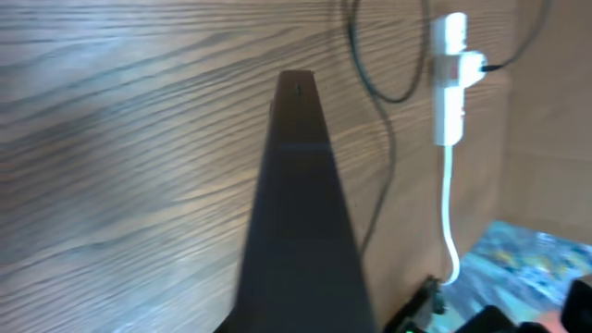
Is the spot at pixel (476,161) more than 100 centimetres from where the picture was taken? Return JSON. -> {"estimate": false}
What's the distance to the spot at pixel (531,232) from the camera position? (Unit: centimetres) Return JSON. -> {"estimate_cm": 84.3}
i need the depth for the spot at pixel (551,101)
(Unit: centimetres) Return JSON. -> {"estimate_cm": 70.1}
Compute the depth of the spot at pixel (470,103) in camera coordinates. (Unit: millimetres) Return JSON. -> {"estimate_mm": 602}
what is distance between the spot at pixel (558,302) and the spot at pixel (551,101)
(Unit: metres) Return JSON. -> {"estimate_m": 0.572}
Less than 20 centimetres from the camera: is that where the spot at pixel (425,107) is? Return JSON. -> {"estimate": false}
